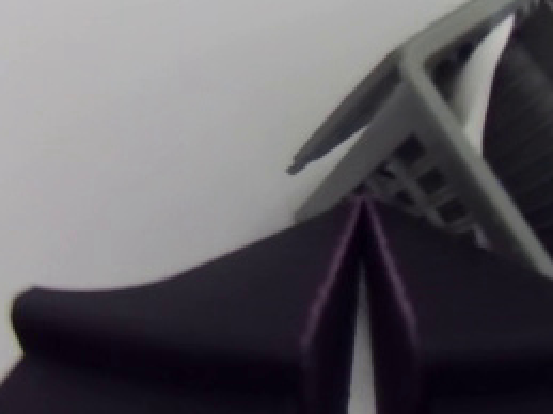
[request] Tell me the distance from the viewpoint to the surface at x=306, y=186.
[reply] Looks like 19.3 centimeters.
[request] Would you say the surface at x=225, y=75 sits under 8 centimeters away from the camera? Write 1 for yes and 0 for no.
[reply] 0
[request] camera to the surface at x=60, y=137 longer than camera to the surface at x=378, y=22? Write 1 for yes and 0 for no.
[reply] 0
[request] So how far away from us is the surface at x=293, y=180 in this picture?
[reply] Around 19.4 centimeters.
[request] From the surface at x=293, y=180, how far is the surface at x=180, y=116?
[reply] roughly 5.3 centimeters
